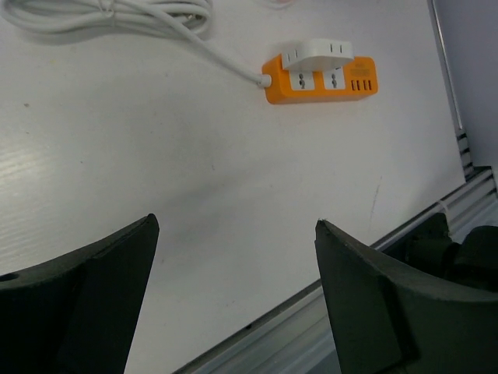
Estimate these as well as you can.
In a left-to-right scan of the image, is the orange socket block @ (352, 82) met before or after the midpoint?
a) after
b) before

a

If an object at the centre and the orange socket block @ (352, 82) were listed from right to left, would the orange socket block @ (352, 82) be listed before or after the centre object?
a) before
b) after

a

